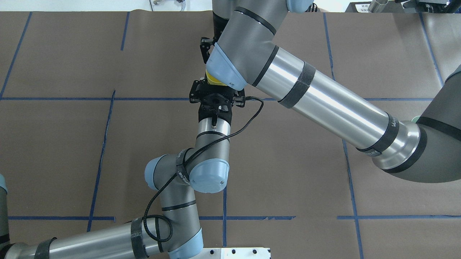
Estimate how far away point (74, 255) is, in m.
0.472
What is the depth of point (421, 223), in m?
0.759
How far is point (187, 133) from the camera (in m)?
0.853
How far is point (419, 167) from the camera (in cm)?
40.2
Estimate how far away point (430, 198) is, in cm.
78.8
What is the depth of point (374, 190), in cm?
79.0
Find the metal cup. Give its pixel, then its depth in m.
(376, 6), 1.077 m
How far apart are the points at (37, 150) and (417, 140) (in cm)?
102.5
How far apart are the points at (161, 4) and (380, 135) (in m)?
1.154
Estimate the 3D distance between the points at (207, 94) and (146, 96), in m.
0.457
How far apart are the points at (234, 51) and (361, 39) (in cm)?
83.2
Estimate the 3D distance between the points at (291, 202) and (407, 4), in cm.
110.2
